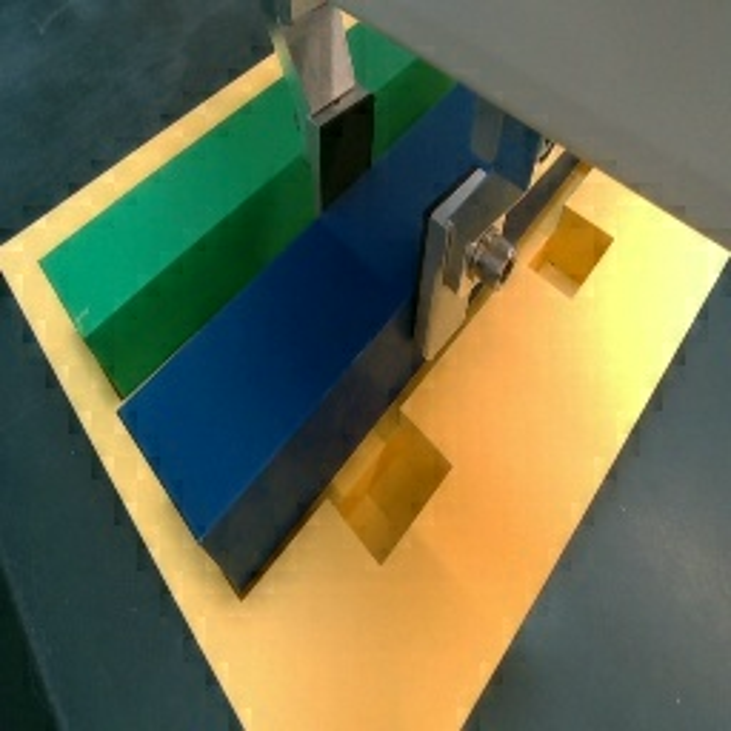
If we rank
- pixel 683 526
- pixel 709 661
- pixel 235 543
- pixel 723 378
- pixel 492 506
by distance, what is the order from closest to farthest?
pixel 235 543 < pixel 492 506 < pixel 709 661 < pixel 683 526 < pixel 723 378

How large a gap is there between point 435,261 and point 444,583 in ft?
0.218

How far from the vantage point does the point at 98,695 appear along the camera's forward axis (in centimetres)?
16.5

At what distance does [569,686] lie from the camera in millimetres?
158

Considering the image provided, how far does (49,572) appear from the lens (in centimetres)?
18.7

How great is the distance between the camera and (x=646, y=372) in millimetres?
149

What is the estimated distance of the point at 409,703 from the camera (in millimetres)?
112

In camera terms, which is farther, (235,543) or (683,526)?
(683,526)

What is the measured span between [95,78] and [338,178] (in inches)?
9.11

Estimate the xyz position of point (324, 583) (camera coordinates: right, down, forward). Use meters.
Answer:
(-0.009, 0.046, 0.126)

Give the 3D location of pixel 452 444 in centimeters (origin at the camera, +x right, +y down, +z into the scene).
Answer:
(3.1, 1.8, 14.3)

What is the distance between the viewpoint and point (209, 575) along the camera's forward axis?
13.0 cm

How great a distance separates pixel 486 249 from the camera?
10.5cm

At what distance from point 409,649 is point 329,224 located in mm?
92

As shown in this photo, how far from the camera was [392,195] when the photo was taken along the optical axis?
139mm

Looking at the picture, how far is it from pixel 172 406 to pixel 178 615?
0.324ft

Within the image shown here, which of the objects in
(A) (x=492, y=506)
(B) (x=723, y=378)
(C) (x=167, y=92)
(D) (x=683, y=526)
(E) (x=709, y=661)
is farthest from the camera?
(C) (x=167, y=92)

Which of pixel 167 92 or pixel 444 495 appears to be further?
pixel 167 92

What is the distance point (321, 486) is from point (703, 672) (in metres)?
0.146

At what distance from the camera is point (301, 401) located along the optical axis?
0.356 ft

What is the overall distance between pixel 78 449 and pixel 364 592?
161 mm

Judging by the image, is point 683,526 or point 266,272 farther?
point 683,526

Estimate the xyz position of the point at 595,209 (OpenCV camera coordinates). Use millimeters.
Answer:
(99, -50, 184)
